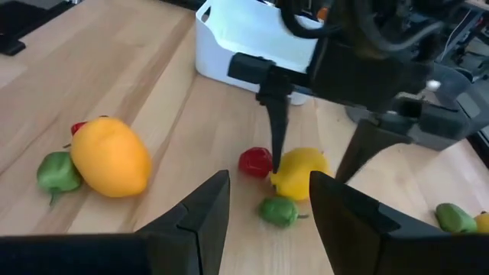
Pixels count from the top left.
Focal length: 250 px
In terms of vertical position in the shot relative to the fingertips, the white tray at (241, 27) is further up.
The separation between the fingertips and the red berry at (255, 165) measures 157 mm.
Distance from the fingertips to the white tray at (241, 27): 382 mm.
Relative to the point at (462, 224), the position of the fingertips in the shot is higher.
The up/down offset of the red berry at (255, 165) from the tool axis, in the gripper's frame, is 63 mm down.
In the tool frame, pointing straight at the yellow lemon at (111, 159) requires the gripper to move down.
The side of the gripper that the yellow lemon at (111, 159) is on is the left.
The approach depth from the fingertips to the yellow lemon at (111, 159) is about 77 mm.
